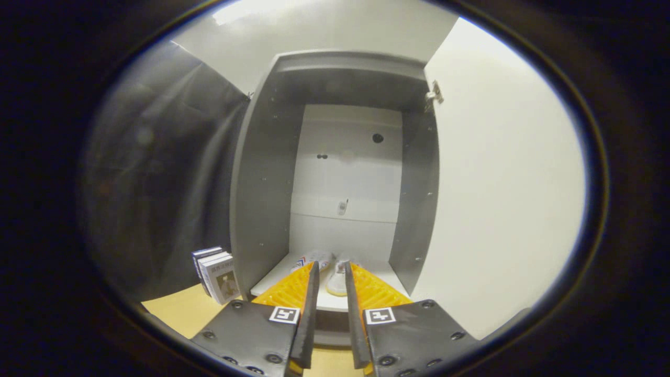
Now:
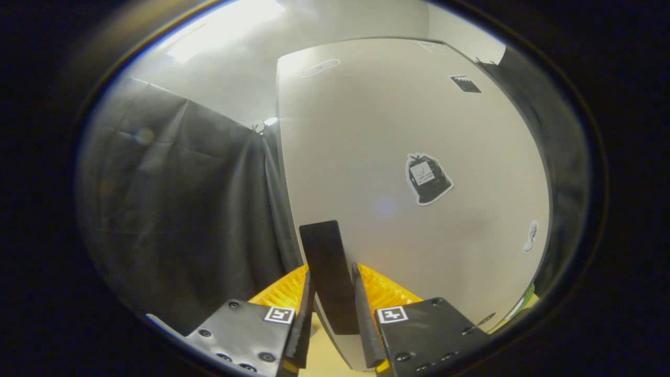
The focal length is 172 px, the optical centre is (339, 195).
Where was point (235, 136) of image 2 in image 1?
[229, 99]
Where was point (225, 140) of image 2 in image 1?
[220, 100]
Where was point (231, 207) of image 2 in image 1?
[204, 161]
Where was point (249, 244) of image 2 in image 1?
[208, 197]
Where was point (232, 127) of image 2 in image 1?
[230, 91]
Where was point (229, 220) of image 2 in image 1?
[198, 172]
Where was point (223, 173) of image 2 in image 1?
[207, 129]
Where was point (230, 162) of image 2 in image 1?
[216, 121]
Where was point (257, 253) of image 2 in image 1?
[213, 207]
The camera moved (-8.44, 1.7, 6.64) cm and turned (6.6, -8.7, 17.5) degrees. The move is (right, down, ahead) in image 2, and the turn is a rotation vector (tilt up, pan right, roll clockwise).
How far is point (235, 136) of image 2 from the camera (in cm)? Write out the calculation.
In image 1: (229, 99)
Lens distortion: too large to triangulate
Depth ≈ 73.6 cm
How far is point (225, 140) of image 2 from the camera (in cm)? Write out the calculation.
In image 1: (220, 100)
Lens distortion: too large to triangulate
Depth ≈ 67.1 cm
